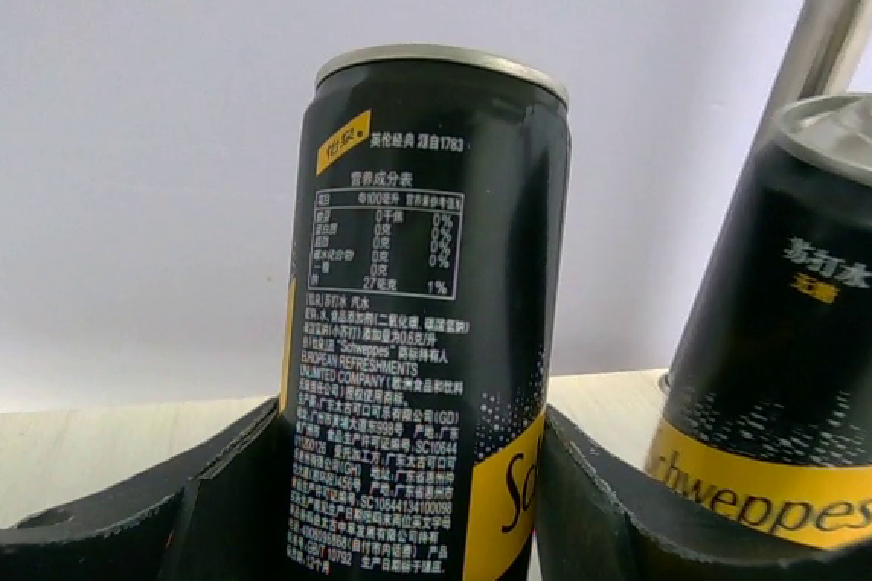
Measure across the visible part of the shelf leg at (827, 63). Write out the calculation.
Real size ≈ 2.4 cm
Endpoints: (788, 46), (853, 74)
Apparent size = √((853 − 788)² + (74 − 46)²) = 71 px
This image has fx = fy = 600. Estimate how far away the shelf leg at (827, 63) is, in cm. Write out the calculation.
Depth = focal length × real size ÷ apparent size = 600 × 2.4 ÷ 71 = 20.3 cm
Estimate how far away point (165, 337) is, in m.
0.274
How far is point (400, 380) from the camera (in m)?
0.102
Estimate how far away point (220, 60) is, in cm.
22.2
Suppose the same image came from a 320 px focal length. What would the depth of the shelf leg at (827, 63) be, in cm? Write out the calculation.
Depth = focal length × real size ÷ apparent size = 320 × 2.4 ÷ 71 = 10.8 cm
